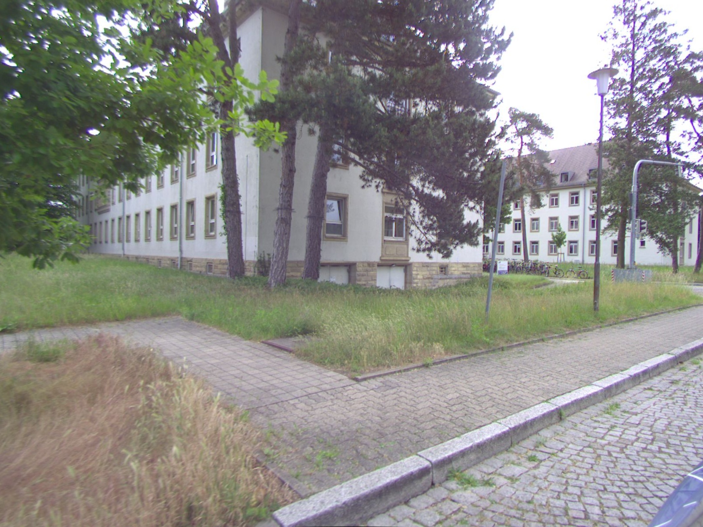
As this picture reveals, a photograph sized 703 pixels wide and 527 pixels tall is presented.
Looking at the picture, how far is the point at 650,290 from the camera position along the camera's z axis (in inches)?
585

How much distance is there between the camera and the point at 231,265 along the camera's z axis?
14.8 metres

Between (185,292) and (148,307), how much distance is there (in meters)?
2.69

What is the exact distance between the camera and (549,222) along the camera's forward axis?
66172 millimetres

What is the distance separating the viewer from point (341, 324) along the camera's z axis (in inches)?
270

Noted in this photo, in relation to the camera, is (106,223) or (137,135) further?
(106,223)

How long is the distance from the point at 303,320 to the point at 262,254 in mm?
12162

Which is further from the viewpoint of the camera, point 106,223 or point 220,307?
point 106,223

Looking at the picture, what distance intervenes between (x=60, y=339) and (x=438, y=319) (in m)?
5.69

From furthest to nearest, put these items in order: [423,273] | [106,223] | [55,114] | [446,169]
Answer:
1. [106,223]
2. [423,273]
3. [446,169]
4. [55,114]

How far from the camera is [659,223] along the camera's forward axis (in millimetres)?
31031

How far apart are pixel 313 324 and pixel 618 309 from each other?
7560 millimetres

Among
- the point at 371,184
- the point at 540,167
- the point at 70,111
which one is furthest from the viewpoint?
the point at 540,167

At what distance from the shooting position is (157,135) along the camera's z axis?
11.9 ft

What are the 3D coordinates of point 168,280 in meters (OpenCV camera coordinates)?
(-6.49, 0.58, 15.51)

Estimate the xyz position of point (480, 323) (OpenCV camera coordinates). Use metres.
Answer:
(1.94, 0.87, 6.58)

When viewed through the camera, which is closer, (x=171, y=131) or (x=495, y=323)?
(x=171, y=131)

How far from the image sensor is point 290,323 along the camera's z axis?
702cm

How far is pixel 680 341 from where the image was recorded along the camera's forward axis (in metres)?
7.64

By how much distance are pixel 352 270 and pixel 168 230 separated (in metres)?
13.0

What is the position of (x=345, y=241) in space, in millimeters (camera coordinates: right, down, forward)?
(-316, -1051, 21580)

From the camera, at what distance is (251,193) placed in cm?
1903

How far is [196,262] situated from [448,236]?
585 inches
